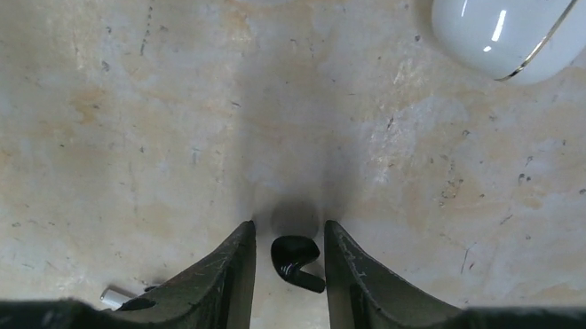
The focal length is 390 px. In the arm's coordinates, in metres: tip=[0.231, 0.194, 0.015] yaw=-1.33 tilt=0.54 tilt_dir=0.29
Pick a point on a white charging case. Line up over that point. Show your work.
White charging case: at (520, 11)
Spot straight below the gripper: (290, 226)
Error right in the image ≈ 0.060 m
Error up in the image ≈ 0.077 m
Image right, in the arm's axes = (cos(yaw), sin(yaw)) = (cos(-1.33), sin(-1.33)) = (0.238, -0.971)
Image up, in the arm's axes = (-sin(yaw), cos(yaw)) = (0.971, 0.238)
Move = error right * image right + error up * image up = 0.060 * (0.238, -0.971) + 0.077 * (0.971, 0.238) = (0.089, -0.040) m
Goal = tip + move = (0.231, 0.194) + (0.089, -0.040) = (0.320, 0.154) m
Length of the move = sqrt(0.089^2 + (-0.040)^2) = 0.098 m
Lined up before the move (within 0.02 m)? 0.098 >= 0.02, so no
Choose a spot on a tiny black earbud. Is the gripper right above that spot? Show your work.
Tiny black earbud: at (296, 252)
Spot straight below the gripper: (290, 226)
Error right in the image ≈ 0.002 m
Error up in the image ≈ -0.008 m
Image right, in the arm's axes = (cos(yaw), sin(yaw)) = (cos(-1.33), sin(-1.33)) = (0.238, -0.971)
Image up, in the arm's axes = (-sin(yaw), cos(yaw)) = (0.971, 0.238)
Move = error right * image right + error up * image up = 0.002 * (0.238, -0.971) + (-0.008) * (0.971, 0.238) = (-0.007, -0.004) m
Goal = tip + move = (0.231, 0.194) + (-0.007, -0.004) = (0.224, 0.190) m
Length of the move = sqrt((-0.007)^2 + (-0.004)^2) = 0.008 m
Lined up (within 0.02 m)? 0.008 < 0.02, so yes
